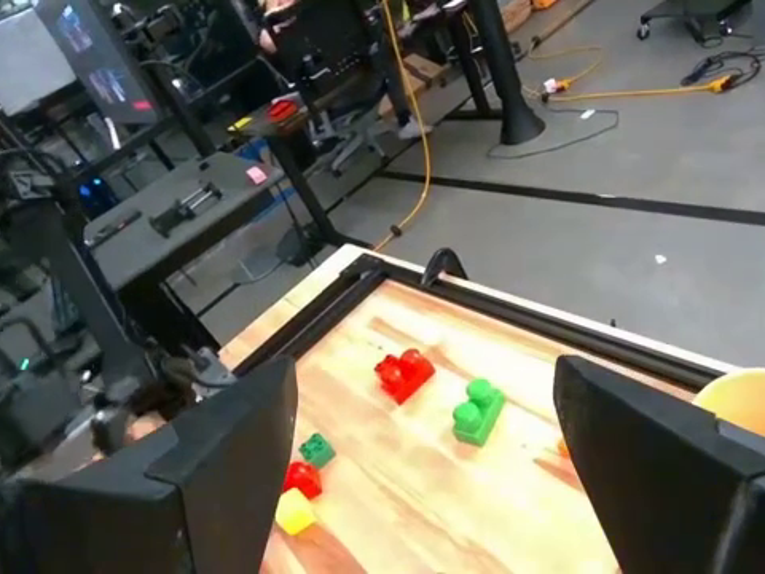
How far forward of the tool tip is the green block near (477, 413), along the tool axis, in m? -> Roughly 0.358 metres.
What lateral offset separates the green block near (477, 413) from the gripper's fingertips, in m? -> Something like 0.086 metres right.
